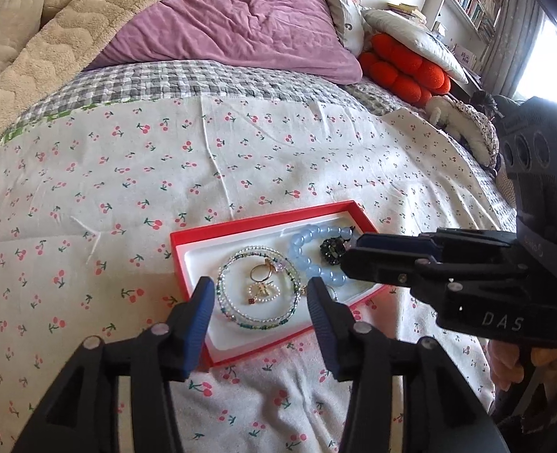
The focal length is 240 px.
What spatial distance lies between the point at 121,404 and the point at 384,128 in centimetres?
61.7

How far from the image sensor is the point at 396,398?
159mm

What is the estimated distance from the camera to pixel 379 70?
71.5 cm

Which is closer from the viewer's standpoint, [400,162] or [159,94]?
[159,94]

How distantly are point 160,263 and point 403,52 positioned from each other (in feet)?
3.21

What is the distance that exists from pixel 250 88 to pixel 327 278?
0.34m

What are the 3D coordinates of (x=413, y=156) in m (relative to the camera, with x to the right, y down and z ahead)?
(0.308, -0.156, 0.462)

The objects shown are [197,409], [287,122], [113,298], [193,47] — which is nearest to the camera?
[197,409]

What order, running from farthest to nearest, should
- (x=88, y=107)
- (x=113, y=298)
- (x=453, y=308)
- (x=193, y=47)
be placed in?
(x=193, y=47), (x=88, y=107), (x=113, y=298), (x=453, y=308)

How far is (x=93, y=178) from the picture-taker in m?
0.20

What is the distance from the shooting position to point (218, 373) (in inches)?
5.88

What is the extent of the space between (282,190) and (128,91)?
27.6 cm

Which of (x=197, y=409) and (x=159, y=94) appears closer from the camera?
(x=197, y=409)

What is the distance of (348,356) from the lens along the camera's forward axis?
0.07 metres

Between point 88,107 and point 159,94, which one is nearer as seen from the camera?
point 88,107

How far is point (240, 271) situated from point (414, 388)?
140 millimetres

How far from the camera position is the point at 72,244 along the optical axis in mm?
159

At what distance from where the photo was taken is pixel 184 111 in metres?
0.28

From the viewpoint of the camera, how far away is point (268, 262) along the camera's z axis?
0.18m

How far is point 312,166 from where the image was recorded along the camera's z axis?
0.31m

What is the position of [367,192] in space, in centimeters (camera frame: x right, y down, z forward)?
(13.3, -5.0, 33.8)

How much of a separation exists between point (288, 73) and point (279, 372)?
24.28 inches

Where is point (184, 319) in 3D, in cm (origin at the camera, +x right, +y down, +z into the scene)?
(-3.5, 3.6, 8.0)
